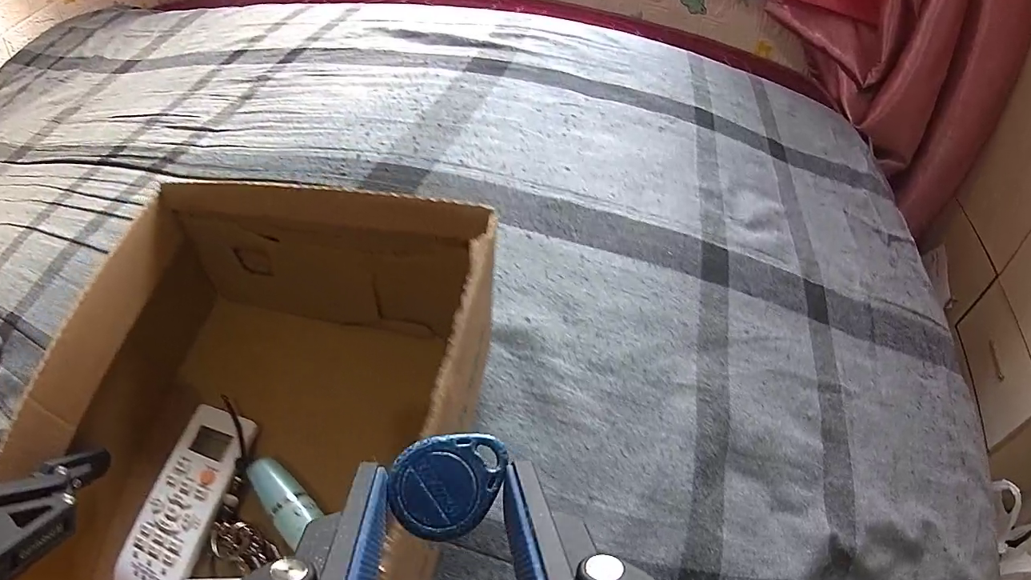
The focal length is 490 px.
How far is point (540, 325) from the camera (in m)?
0.349
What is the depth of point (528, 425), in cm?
30.4
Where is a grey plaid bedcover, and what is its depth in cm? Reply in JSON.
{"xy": [724, 370], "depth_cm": 32.7}
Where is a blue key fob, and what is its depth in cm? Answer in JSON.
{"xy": [444, 482], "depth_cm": 12.0}
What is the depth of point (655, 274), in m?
0.383
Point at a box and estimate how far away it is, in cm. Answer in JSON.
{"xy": [337, 312], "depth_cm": 32.8}
